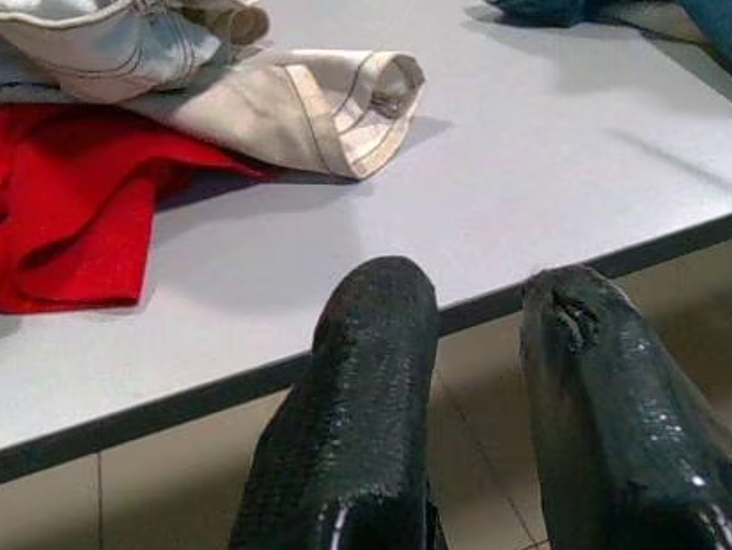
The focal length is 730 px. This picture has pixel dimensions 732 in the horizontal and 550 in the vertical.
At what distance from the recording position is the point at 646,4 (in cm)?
48.9

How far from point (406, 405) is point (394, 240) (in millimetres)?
261

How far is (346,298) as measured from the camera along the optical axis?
0.087m

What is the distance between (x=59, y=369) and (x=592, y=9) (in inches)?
16.96

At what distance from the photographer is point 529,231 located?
0.322m

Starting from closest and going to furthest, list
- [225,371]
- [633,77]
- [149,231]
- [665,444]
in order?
[665,444] < [225,371] < [149,231] < [633,77]

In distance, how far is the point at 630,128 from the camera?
1.270ft

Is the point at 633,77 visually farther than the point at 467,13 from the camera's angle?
No

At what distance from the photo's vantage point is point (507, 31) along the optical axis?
1.697 ft

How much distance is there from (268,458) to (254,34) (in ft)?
1.465

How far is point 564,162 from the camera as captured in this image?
1.197ft

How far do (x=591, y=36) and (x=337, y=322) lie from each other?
1.572 feet

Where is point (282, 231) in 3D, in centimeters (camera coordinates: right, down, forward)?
(-3.8, -2.0, 34.1)

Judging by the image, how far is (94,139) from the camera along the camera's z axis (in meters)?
0.343

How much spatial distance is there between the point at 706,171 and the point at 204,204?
0.821ft

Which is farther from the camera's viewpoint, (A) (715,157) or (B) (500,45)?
(B) (500,45)

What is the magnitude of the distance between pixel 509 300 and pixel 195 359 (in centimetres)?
12.6

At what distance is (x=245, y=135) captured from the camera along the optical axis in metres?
0.356

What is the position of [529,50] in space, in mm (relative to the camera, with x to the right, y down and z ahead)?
(113, -155, 486)

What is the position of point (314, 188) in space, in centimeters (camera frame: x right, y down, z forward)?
(-2.5, -4.3, 36.6)

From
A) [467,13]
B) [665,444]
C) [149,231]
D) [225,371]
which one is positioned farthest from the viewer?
[467,13]

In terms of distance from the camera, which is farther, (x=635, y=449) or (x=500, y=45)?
(x=500, y=45)

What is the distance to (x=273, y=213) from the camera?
352 mm
